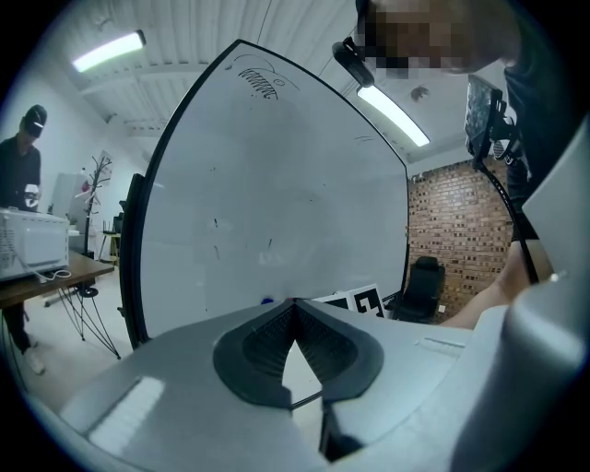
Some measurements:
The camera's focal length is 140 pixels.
### Is it the case that pixel (371,224) lies farther from the camera than pixel (399,172)? Reply YES or NO.
NO

### please estimate depth for pixel (190,217)
(in inches) No need to be exact.
9

### What's farther from the viewpoint: pixel (241,157) or pixel (201,183)?
pixel (241,157)

### From where this photo was taken, how far away is pixel (205,274), in inches? No need to be exact.
9

### please estimate depth for pixel (330,131)
(in inches) No need to be exact.
16

### Not the pixel distance, the real one: how far is pixel (399,172) from pixel (241,157), in inches? No need to be exact.
37

